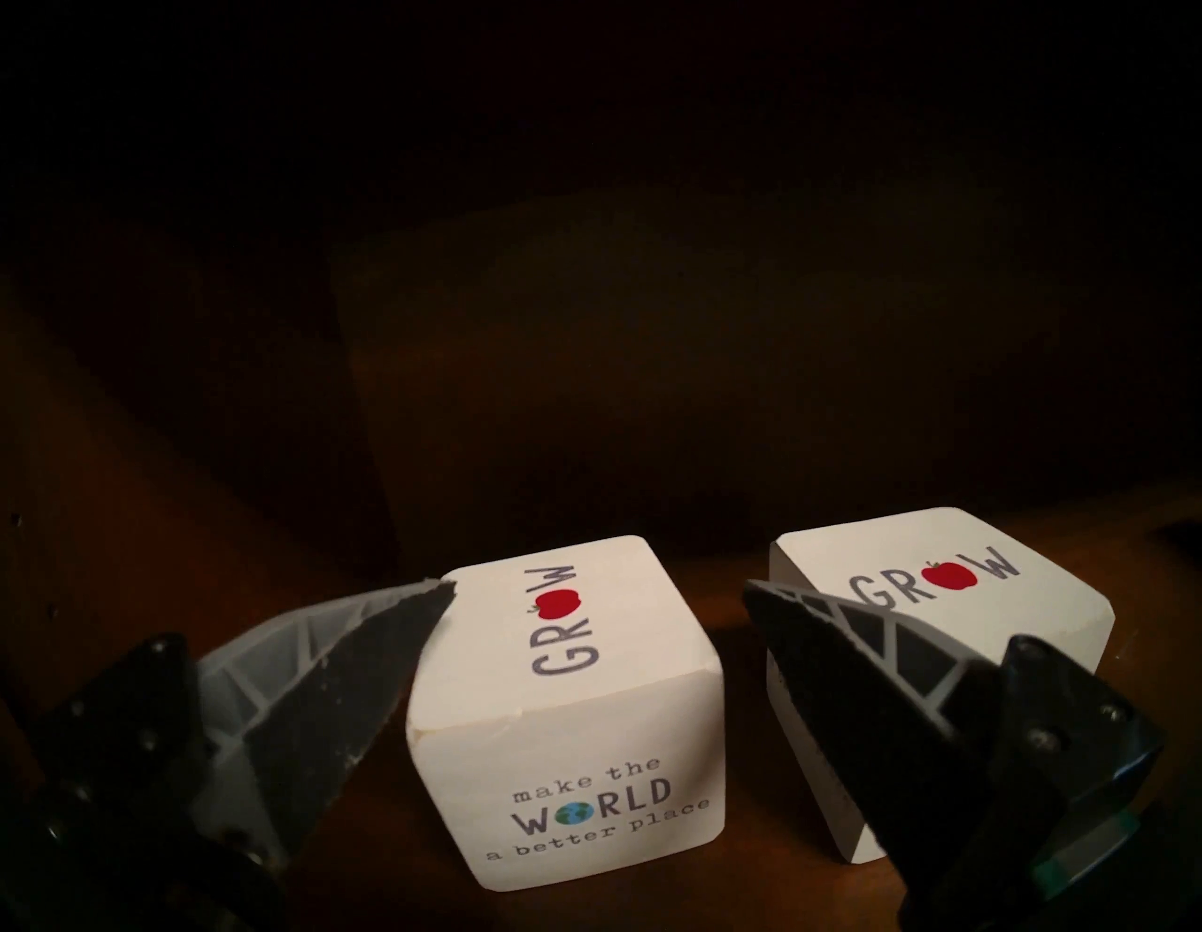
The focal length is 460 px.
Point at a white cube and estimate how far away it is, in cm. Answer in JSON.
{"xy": [565, 723], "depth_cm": 9.9}
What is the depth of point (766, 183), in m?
0.27
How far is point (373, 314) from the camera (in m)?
0.30
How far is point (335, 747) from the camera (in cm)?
7.2
